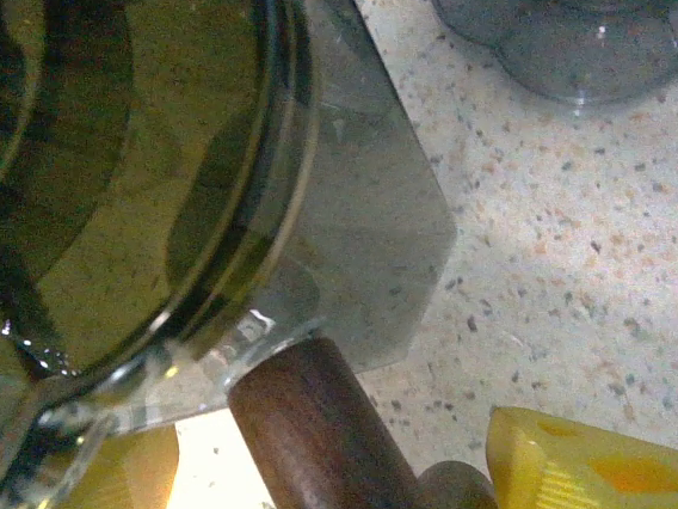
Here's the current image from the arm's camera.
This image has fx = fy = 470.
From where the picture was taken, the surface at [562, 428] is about 3.1 inches away.
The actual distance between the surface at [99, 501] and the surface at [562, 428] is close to 2.9 inches.
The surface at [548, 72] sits 4.9 inches from the camera.
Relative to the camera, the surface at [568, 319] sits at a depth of 4.6 inches.
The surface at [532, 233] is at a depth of 4.9 inches.
